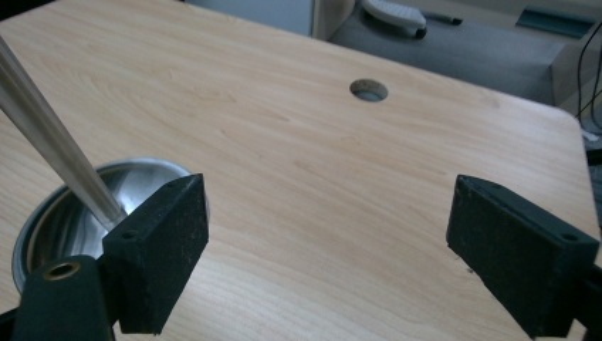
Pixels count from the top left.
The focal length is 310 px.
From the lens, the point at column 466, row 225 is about 0.090 m away.
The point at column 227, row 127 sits 0.342 m from the camera.
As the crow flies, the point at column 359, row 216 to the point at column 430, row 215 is 0.066 m.
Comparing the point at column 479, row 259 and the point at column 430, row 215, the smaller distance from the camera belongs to the point at column 479, row 259.
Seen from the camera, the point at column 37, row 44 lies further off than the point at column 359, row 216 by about 0.155 m.
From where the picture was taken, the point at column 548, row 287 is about 0.065 m away.
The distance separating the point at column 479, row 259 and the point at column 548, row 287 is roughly 0.021 m.
